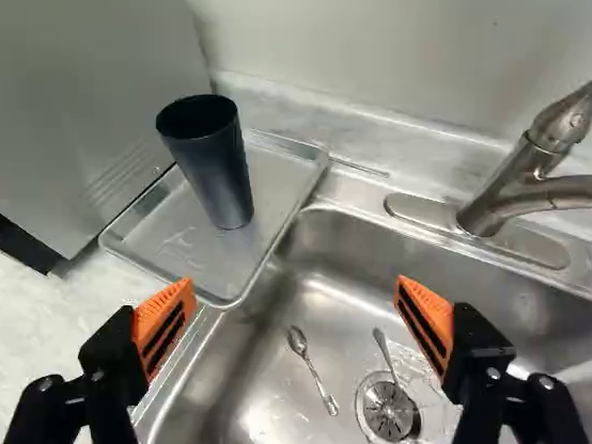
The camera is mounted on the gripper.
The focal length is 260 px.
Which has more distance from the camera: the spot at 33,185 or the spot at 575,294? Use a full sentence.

When the spot at 575,294 and the spot at 33,185 are compared by camera distance, the farther is the spot at 575,294.

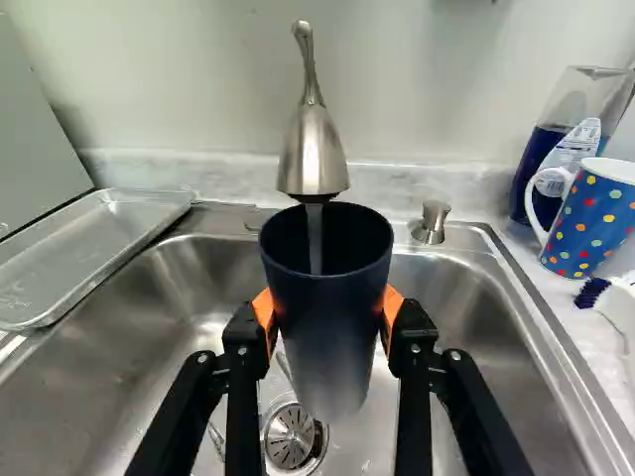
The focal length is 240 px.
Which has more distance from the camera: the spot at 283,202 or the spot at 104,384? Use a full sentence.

When the spot at 104,384 and the spot at 283,202 are compared by camera distance, the farther is the spot at 283,202.

